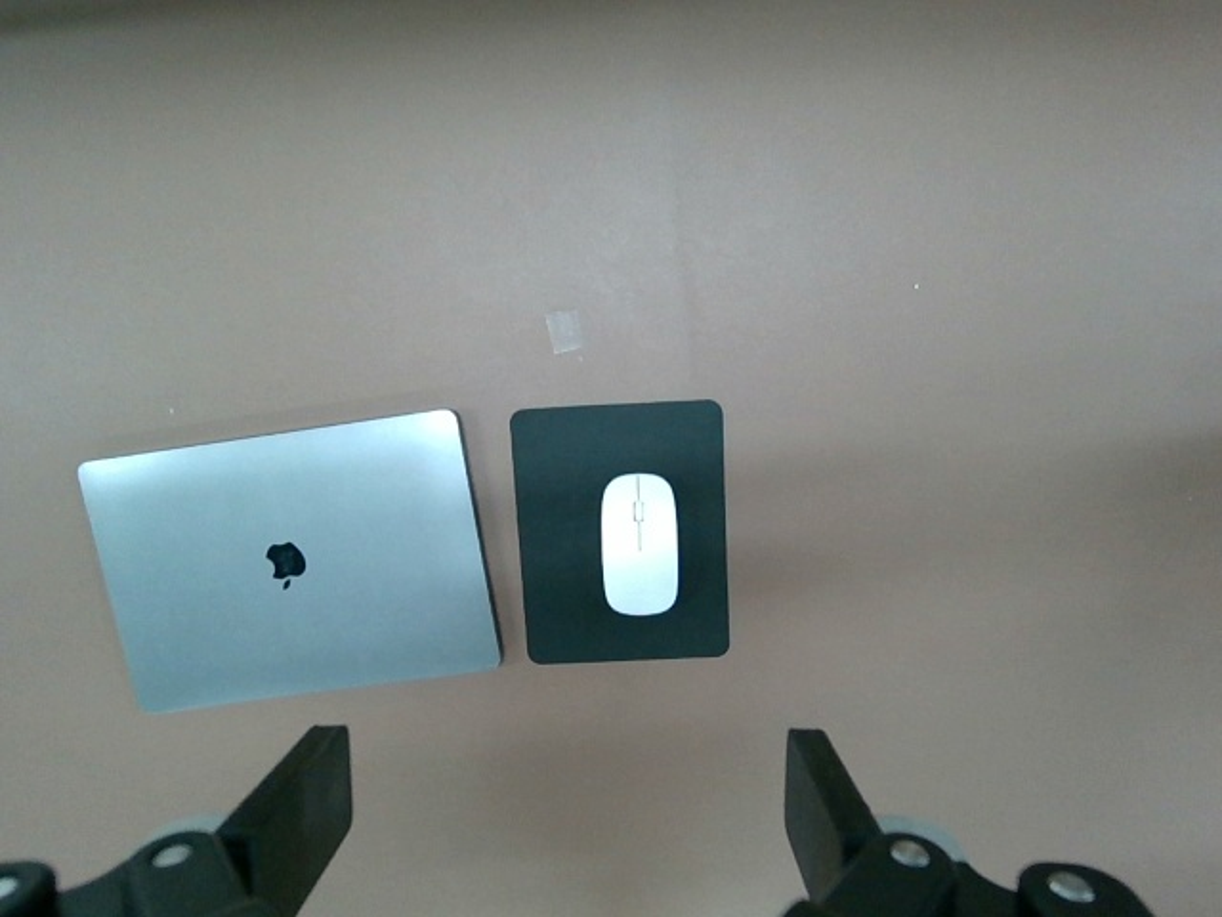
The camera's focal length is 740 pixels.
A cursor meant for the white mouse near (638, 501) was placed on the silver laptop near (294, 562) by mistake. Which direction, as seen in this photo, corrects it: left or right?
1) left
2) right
2)
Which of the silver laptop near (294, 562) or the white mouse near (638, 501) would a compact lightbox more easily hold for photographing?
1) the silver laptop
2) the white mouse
2)
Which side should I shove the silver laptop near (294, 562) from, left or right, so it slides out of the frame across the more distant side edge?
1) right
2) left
2)
